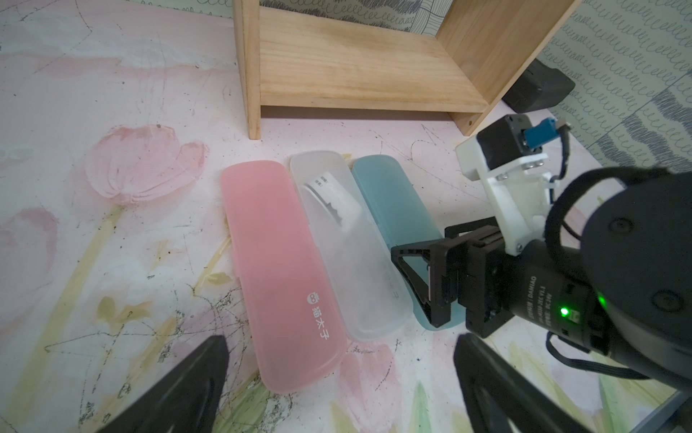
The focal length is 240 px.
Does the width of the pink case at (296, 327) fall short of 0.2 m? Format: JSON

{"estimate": true}

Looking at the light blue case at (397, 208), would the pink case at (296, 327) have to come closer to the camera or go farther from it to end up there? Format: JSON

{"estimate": "farther"}

